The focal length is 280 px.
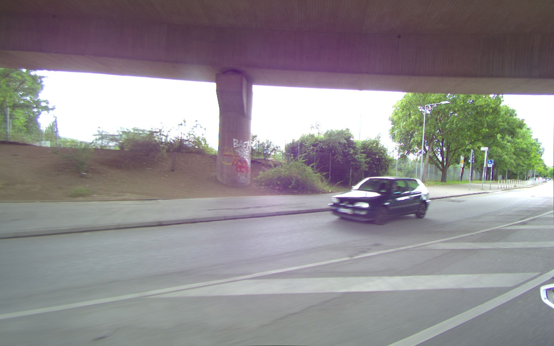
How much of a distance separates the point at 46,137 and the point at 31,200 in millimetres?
10609

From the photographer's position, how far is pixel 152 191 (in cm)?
1279

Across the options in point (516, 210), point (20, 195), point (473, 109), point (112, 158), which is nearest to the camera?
point (20, 195)

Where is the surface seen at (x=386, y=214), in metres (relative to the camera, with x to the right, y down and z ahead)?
(3.32, 1.16, 8.79)

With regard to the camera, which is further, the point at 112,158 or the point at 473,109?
the point at 473,109

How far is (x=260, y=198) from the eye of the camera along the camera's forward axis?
12.8 m

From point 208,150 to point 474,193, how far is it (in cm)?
2030

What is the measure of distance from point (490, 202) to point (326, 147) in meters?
11.2

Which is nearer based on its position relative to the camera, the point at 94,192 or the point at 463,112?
the point at 94,192

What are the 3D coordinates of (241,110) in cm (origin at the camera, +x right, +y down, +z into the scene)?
(-216, -356, 1628)

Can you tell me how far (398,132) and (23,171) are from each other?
118ft

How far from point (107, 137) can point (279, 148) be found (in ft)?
40.3

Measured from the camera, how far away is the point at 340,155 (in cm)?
2223

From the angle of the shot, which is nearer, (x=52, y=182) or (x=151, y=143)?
(x=52, y=182)

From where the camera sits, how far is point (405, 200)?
9272mm

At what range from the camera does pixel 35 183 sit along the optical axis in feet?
39.7

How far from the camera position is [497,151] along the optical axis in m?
55.5

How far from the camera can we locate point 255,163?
2065cm

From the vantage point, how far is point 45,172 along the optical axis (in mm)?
13284

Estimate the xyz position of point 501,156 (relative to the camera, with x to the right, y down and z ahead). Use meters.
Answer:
(42.29, -3.28, 53.95)

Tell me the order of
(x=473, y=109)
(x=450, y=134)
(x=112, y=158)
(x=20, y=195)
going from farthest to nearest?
(x=450, y=134), (x=473, y=109), (x=112, y=158), (x=20, y=195)

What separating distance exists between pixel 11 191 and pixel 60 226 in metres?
6.50

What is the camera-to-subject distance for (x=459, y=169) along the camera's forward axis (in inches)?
1853
